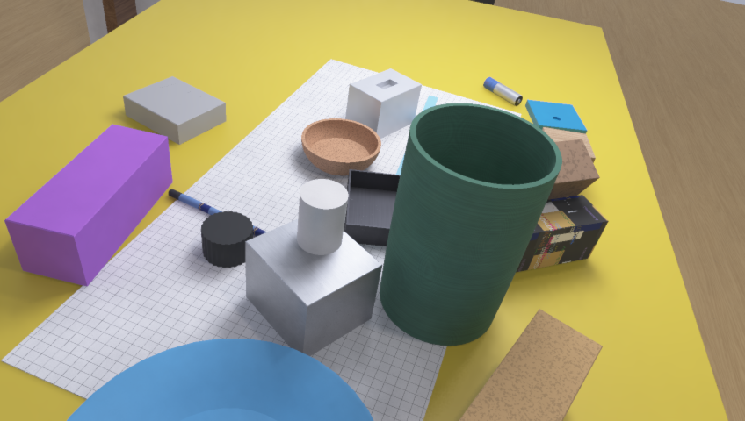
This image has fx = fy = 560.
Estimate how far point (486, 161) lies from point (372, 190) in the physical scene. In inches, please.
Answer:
7
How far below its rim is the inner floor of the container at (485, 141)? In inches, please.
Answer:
7
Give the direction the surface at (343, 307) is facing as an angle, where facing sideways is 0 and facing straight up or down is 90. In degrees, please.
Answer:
0
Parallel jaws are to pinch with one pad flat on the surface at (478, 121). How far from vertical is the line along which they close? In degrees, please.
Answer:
90
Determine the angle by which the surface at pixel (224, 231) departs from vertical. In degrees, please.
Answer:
90
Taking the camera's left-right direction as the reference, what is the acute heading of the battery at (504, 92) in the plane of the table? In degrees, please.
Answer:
51
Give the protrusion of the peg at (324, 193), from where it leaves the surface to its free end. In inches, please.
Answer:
2
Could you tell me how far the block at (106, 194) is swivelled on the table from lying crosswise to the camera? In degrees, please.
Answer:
79
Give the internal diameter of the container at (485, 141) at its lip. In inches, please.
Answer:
4
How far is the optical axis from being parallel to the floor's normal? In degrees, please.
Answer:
51
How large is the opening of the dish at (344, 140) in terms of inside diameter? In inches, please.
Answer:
3
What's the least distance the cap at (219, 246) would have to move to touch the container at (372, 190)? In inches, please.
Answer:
4
